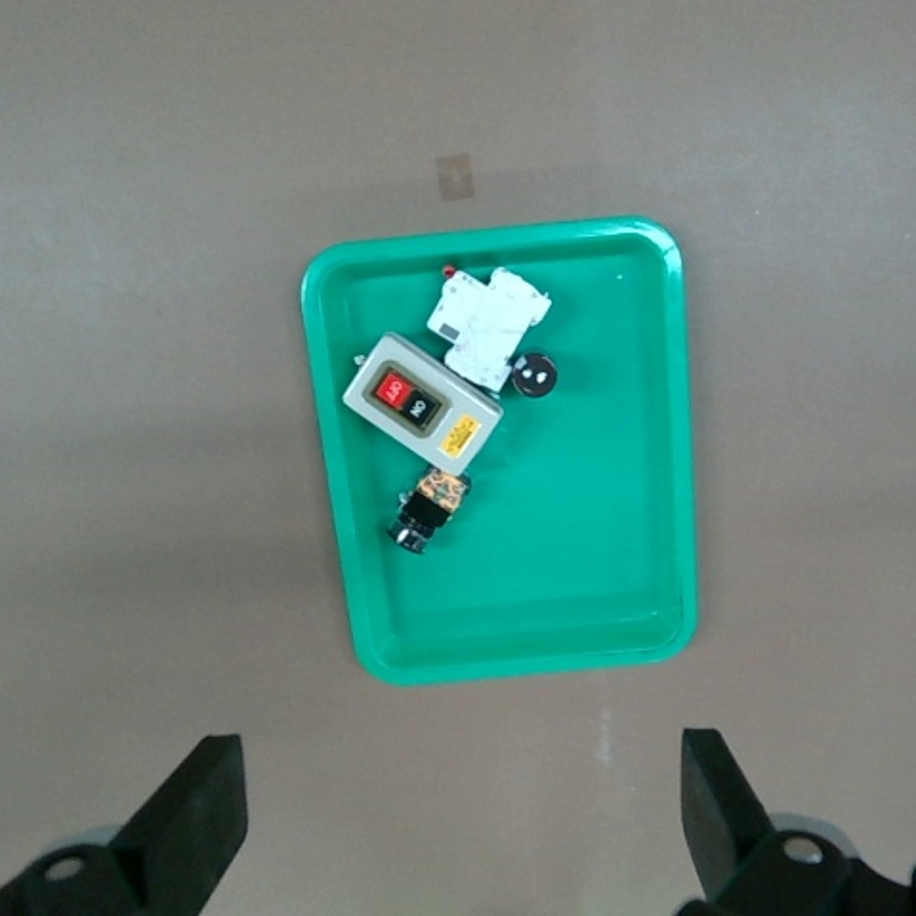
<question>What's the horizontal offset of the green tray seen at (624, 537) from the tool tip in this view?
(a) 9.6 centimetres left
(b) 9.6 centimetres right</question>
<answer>(b) 9.6 centimetres right</answer>
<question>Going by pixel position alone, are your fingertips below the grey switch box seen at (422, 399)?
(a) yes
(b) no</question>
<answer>(a) yes</answer>
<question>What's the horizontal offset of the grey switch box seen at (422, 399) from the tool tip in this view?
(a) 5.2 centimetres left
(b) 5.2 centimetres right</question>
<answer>(a) 5.2 centimetres left</answer>
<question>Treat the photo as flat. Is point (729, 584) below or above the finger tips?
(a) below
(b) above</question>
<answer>(b) above</answer>
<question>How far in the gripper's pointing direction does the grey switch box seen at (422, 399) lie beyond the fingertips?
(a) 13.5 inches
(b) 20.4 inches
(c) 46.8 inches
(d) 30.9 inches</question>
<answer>(a) 13.5 inches</answer>
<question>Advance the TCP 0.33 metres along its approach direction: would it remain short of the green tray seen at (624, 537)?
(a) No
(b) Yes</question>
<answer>(b) Yes</answer>
